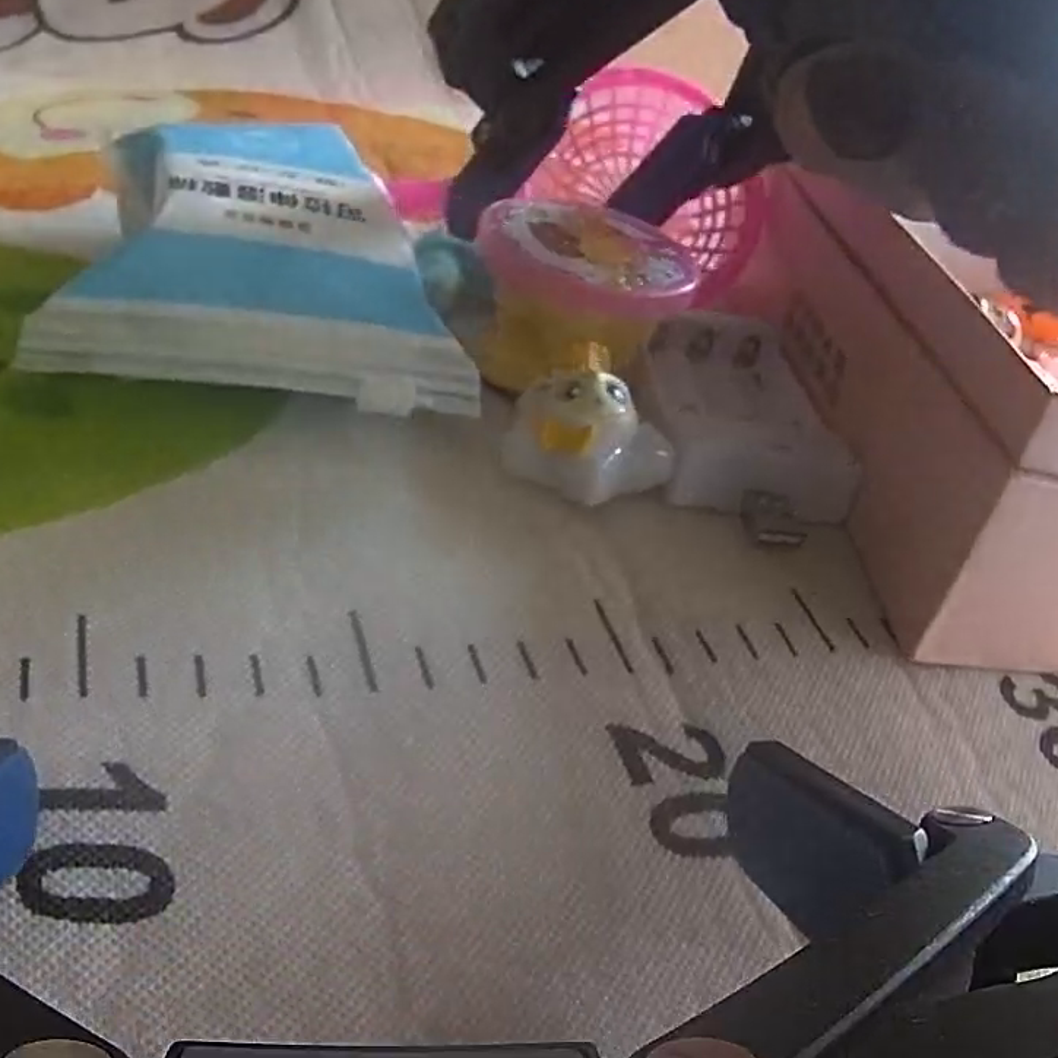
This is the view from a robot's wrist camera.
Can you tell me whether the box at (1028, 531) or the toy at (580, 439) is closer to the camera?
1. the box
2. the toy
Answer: 1.
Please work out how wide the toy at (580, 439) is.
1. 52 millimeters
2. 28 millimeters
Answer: 2.
